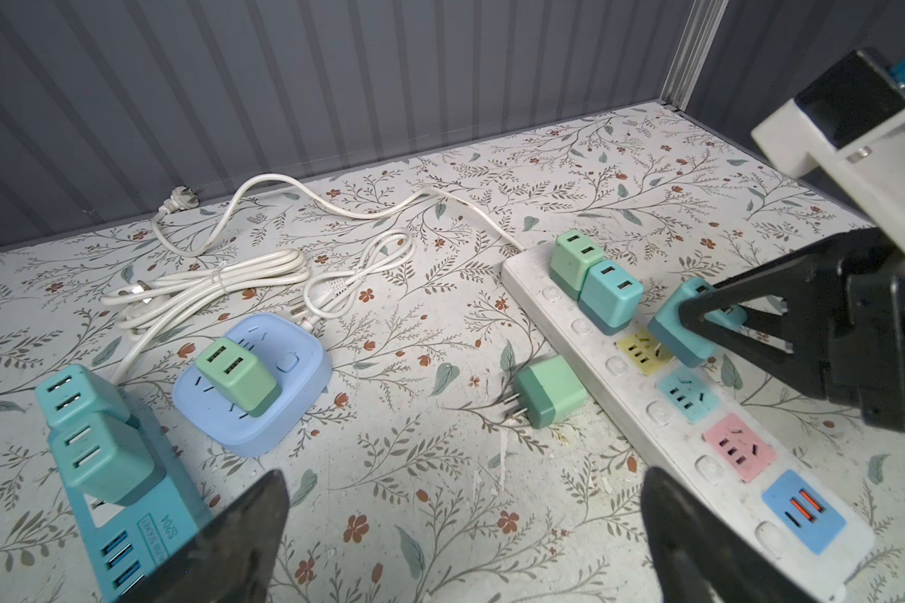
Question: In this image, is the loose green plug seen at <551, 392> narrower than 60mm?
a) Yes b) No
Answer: a

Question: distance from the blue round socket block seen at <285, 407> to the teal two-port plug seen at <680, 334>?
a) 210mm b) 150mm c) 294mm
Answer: c

